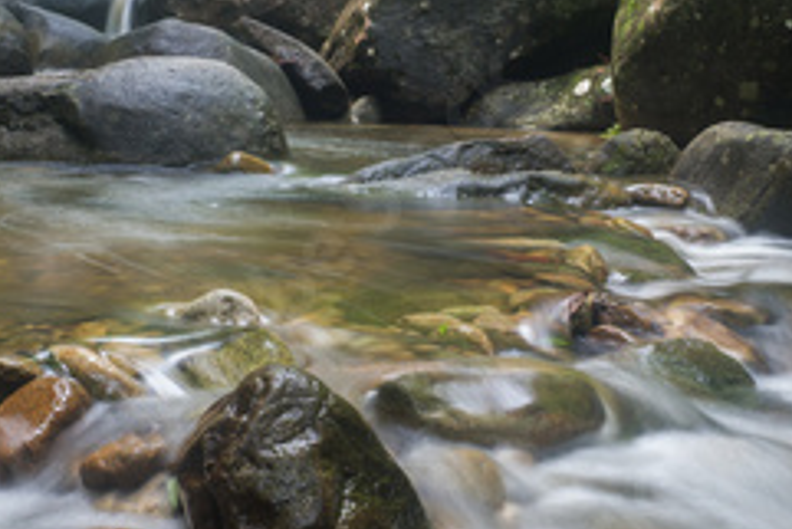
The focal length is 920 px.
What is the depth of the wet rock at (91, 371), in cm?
254.7
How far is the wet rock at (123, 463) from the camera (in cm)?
218.0
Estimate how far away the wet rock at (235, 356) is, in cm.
276.4
